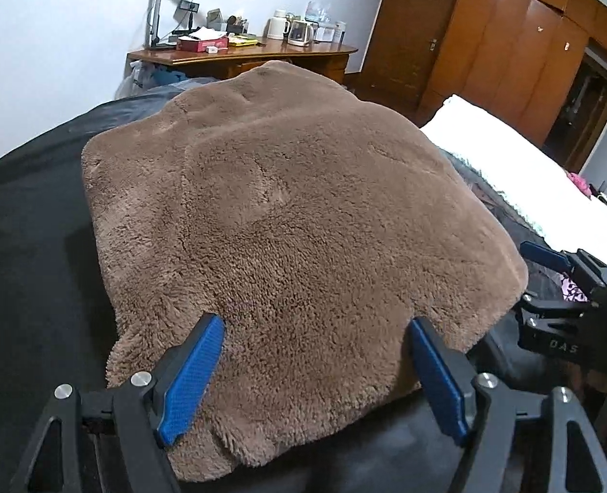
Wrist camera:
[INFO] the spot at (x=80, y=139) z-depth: 27.6 centimetres
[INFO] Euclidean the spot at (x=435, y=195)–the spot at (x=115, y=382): 18.4 centimetres
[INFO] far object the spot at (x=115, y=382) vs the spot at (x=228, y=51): the spot at (x=228, y=51)
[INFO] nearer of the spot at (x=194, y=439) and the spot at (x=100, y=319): the spot at (x=194, y=439)
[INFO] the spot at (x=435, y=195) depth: 15.9 centimetres
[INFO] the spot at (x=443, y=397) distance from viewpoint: 7.4 centimetres
